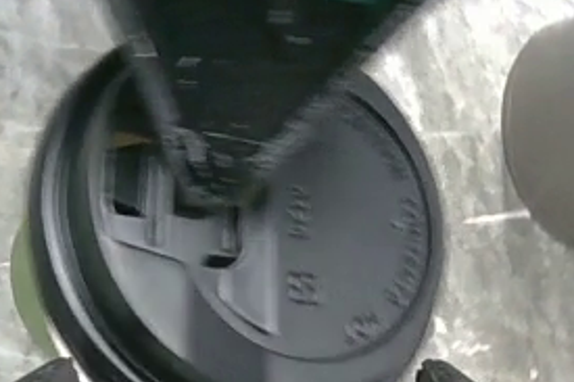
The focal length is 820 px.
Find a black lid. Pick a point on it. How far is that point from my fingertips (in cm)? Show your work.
Where the fingertips would meet: at (247, 378), depth ≈ 14.9 cm
Black lid: at (241, 328), depth ≈ 15.1 cm
Ahead = object depth − fingertip depth = 15.1 − 14.9 = 0.2 cm
Right of the fingertips ≈ -0.1 cm
Down from the fingertips ≈ -0.9 cm
Straight-line distance = √(ahead² + right² + down²) = √(0.2² + (-0.1)² + (-0.9)²) = 0.9 cm
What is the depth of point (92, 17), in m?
0.269
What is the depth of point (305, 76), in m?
0.126
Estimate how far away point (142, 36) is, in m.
0.122
